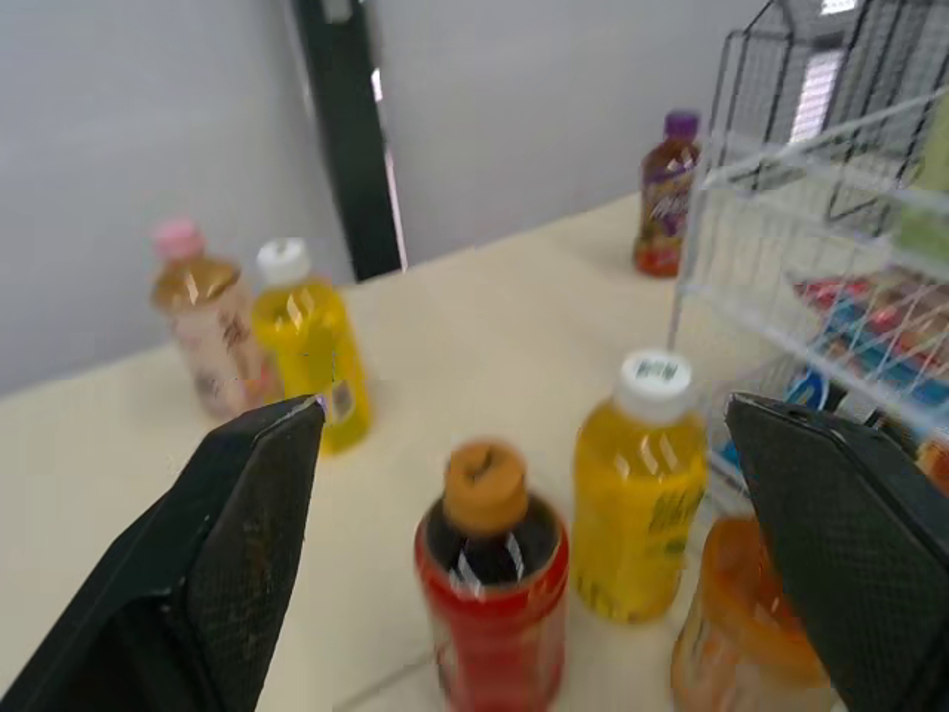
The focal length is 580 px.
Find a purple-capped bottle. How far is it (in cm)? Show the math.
Pixel: (670, 163)
Edge pixels: (650, 275), (679, 110)
Span in the image = √((679 − 650)² + (275 − 110)²) = 168 px
Real span ≈ 15.5 cm
Distance from the camera = focal length × real span / span in the image = 580 × 15.5 / 168 = 53.5 cm
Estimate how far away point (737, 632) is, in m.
0.206
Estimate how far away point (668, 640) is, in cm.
29.9
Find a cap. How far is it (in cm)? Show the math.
Pixel: (654, 393)
Edge pixels: (617, 387), (690, 387)
Span in the image = 690 − 617 = 73 px
Real span ≈ 2.8 cm
Distance from the camera = focal length × real span / span in the image = 580 × 2.8 / 73 = 22.2 cm
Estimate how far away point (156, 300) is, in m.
0.390
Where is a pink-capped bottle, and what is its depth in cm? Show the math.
Pixel: (202, 295)
Edge pixels: (173, 331), (249, 299)
Span in the image = √((249 − 173)² + (331 − 299)²) = 82 px
Real span ≈ 5.5 cm
Distance from the camera = focal length × real span / span in the image = 580 × 5.5 / 82 = 38.9 cm
